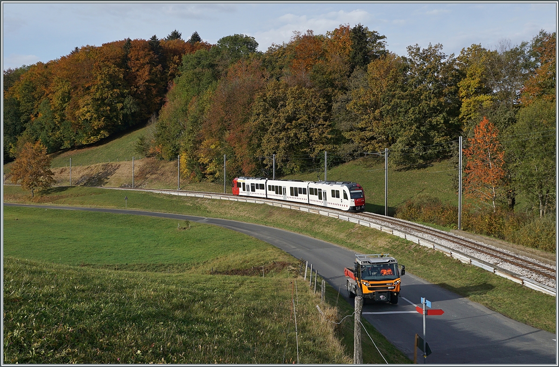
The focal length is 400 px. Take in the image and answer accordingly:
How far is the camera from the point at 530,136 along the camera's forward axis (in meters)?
35.6

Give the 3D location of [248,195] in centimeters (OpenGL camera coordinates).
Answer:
(-471, -180, -6097)

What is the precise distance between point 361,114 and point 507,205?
3129 centimetres

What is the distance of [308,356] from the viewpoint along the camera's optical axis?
10.5 metres

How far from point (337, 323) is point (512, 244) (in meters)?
19.4

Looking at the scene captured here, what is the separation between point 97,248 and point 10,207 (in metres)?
41.8

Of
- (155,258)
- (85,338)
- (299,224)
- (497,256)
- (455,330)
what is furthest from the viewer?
(299,224)

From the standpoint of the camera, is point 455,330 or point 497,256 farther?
point 497,256

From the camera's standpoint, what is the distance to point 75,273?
1403cm

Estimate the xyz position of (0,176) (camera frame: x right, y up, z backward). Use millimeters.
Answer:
(-8218, 206, -11648)

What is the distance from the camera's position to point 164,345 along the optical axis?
29.5ft

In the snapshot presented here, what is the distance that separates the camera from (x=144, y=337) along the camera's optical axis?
9.12m

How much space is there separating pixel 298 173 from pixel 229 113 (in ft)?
61.4

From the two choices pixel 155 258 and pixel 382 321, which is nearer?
pixel 382 321

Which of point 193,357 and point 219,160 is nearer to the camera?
point 193,357

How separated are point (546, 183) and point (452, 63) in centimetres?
3145

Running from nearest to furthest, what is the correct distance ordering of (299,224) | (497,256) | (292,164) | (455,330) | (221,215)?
1. (455,330)
2. (497,256)
3. (299,224)
4. (221,215)
5. (292,164)

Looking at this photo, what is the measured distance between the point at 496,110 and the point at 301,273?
3675 centimetres

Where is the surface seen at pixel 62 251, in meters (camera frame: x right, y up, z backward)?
(-18.18, -5.73, -33.06)

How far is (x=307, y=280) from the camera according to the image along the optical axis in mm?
22188

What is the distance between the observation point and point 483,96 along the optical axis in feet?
185

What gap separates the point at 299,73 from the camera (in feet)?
252

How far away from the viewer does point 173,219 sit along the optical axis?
173 feet
